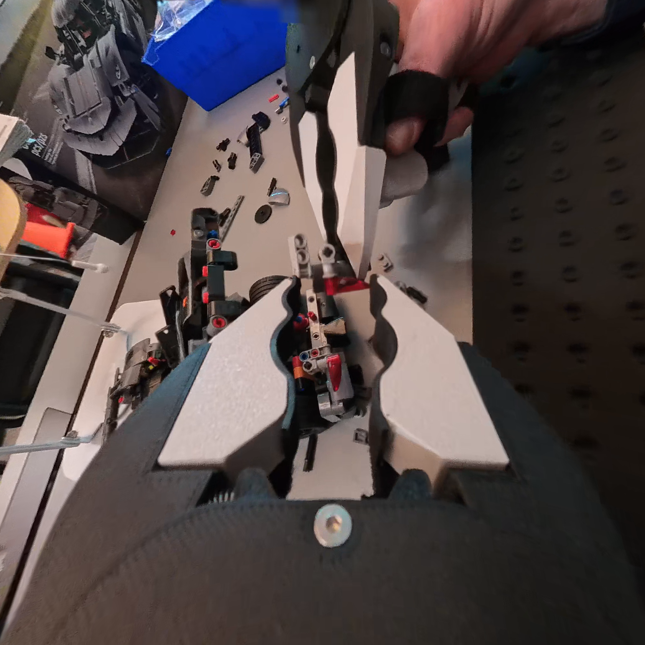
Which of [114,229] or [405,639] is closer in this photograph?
[405,639]

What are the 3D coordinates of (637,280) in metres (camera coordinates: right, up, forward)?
(0.153, 0.021, 0.142)

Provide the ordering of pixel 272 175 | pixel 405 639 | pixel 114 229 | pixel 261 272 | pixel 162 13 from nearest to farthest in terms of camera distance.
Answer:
pixel 405 639 → pixel 261 272 → pixel 272 175 → pixel 162 13 → pixel 114 229

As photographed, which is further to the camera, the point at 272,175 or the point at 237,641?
the point at 272,175

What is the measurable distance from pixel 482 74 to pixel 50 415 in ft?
2.173

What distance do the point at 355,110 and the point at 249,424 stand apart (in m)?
0.140

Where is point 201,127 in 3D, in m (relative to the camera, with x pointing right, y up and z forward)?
(-0.200, 0.327, 0.512)

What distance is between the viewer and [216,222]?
187 millimetres

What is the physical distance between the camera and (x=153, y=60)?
44.9cm

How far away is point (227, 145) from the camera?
0.445 m

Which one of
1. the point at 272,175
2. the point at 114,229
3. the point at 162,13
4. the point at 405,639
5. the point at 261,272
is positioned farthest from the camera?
the point at 114,229

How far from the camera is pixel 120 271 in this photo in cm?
51.0

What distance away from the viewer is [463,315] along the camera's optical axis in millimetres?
202

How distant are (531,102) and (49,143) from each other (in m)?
0.550

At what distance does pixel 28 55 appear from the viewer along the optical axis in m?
0.396

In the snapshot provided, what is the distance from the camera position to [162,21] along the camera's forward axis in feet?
1.291

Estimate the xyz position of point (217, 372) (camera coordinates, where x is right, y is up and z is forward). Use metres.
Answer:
(-0.028, -0.013, 0.085)

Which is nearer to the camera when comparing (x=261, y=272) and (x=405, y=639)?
(x=405, y=639)

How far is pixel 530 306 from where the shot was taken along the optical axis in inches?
6.44

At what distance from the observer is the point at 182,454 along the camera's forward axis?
6.6 centimetres

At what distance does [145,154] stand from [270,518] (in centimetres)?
62.8

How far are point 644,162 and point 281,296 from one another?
0.671 feet

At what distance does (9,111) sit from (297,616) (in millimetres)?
586
